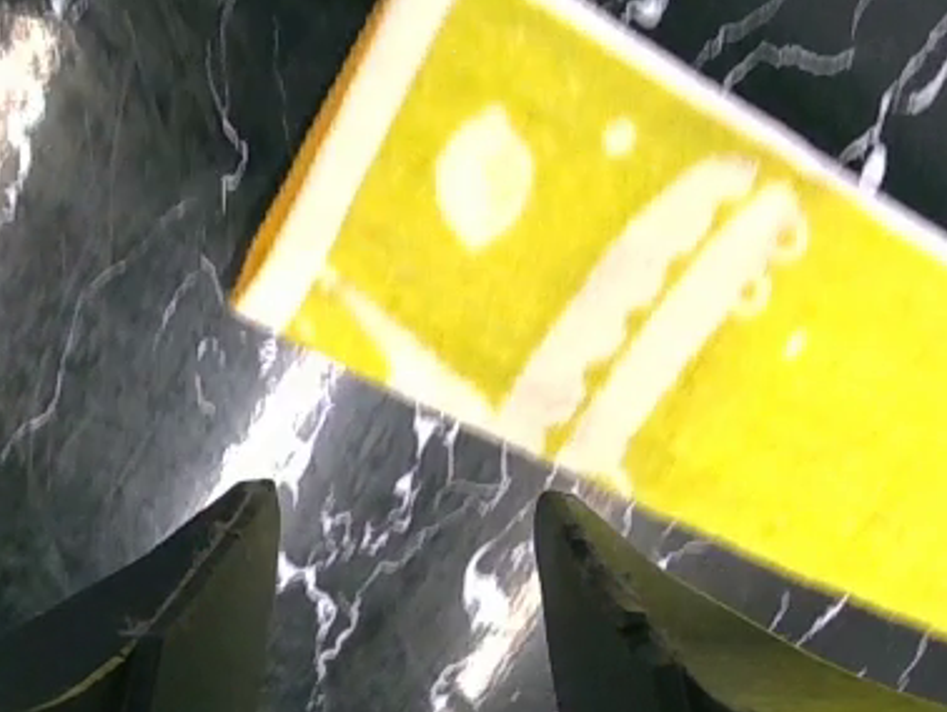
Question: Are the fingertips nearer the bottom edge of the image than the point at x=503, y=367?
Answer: yes

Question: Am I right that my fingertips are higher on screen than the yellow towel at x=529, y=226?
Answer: no

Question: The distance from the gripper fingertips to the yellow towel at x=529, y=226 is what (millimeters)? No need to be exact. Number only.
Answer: 158

